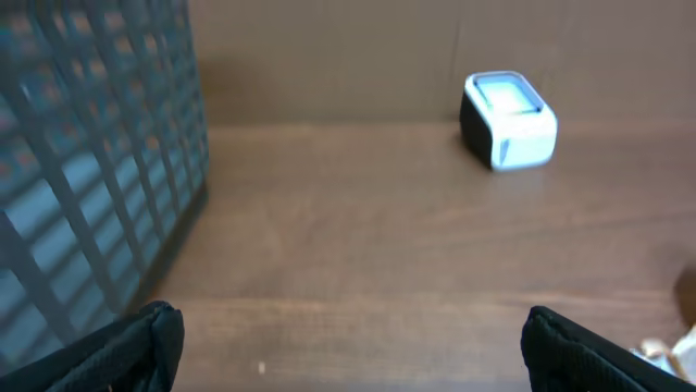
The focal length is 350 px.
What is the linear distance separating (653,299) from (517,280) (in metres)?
0.103

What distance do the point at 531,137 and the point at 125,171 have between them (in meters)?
0.429

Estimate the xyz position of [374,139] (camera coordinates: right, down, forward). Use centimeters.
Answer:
(4.0, -8.9, 54.8)

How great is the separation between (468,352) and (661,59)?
592 millimetres

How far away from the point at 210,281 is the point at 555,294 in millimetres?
296

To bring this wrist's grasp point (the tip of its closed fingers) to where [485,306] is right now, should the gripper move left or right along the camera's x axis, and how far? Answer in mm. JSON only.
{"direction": "right", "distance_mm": 111}

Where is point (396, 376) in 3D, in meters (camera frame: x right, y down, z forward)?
(0.032, 0.121, 0.238)

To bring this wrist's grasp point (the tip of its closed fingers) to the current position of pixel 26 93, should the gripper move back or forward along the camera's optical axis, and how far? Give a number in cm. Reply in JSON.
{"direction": "forward", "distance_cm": 5.7}

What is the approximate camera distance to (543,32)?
1.723ft

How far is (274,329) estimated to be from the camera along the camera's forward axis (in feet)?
0.892

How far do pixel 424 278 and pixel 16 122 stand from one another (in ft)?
0.925

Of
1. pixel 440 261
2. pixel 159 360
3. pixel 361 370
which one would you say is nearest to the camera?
pixel 159 360

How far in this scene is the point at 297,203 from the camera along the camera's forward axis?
1.355 feet

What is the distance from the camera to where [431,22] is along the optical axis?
52.2 centimetres

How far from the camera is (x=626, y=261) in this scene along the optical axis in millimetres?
317

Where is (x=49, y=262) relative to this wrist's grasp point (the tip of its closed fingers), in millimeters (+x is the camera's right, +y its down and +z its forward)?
(-142, -2, 72)

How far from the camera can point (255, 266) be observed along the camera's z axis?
32.9 cm

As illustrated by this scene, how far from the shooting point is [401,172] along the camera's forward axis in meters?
0.462

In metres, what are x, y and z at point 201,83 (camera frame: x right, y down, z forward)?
(-0.241, -0.186, 0.575)

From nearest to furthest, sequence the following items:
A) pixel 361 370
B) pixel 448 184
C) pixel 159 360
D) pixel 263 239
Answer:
pixel 159 360 < pixel 361 370 < pixel 263 239 < pixel 448 184

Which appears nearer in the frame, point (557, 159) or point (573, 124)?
point (557, 159)

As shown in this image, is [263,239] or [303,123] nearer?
[263,239]

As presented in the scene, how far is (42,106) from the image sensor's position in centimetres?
16.1

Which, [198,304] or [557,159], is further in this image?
[557,159]

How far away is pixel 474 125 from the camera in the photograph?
475mm

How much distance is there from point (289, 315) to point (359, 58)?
41.6cm

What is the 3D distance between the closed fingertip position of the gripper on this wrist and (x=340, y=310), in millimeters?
197
